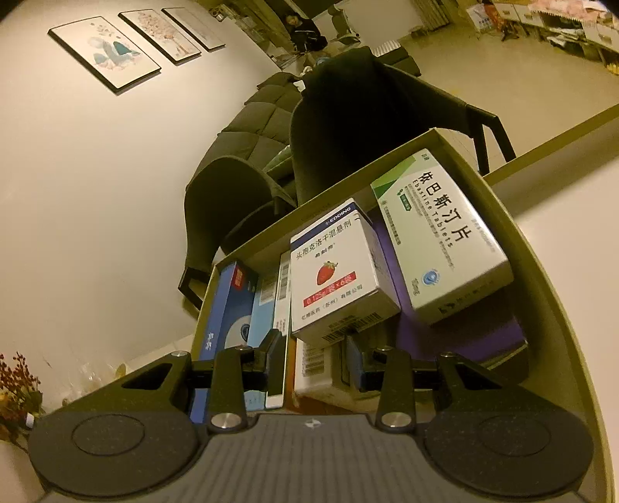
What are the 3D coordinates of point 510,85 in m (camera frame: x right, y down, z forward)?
(1.372, -1.275, 1.355)

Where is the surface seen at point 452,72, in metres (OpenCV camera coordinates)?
(1.227, -1.725, 1.899)

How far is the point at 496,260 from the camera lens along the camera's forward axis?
0.109 m

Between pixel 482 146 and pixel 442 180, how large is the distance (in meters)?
0.570

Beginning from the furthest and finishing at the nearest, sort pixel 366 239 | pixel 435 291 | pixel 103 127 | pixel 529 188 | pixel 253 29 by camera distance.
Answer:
pixel 253 29 > pixel 103 127 > pixel 529 188 > pixel 366 239 > pixel 435 291

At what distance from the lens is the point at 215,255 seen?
1.109 meters

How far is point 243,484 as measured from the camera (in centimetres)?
3.9

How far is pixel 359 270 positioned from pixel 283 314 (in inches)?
3.58

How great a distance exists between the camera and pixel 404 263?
5.73 inches

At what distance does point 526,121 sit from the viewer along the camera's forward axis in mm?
1129

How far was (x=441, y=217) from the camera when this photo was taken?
14.3cm

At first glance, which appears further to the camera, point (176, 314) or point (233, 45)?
point (233, 45)

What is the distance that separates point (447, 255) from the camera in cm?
12.9

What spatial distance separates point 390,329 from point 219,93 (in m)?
2.207

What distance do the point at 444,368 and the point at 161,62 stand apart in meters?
2.093

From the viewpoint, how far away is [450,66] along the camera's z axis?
1.985m

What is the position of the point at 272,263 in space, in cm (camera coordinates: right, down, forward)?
(-3.8, -0.6, 27.5)

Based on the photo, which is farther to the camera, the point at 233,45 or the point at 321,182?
the point at 233,45

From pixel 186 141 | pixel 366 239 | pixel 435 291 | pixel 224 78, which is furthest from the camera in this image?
pixel 224 78

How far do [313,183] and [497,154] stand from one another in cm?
109.0

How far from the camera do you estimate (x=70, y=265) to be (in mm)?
662

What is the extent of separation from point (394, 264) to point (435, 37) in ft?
13.881

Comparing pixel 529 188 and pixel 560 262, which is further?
pixel 529 188
